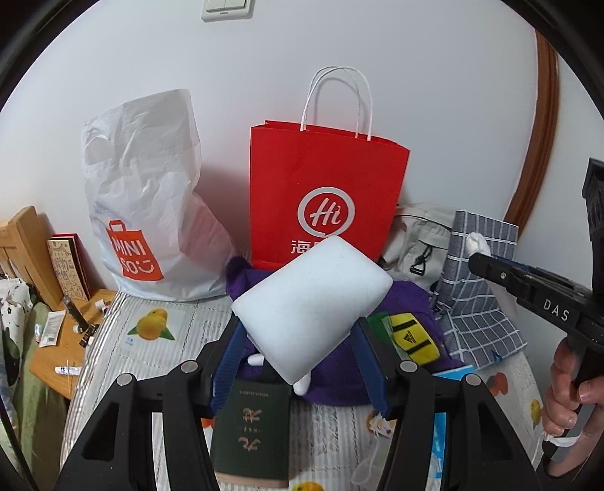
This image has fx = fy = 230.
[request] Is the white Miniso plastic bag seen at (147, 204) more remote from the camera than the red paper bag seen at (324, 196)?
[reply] no
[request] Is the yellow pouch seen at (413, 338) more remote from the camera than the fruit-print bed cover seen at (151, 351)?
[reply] yes
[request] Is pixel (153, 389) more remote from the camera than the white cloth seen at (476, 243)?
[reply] no
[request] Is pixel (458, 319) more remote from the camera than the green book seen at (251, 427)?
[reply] yes
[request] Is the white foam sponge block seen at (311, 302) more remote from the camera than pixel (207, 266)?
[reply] no
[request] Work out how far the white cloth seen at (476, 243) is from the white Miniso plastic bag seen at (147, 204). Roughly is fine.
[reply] about 34 centimeters
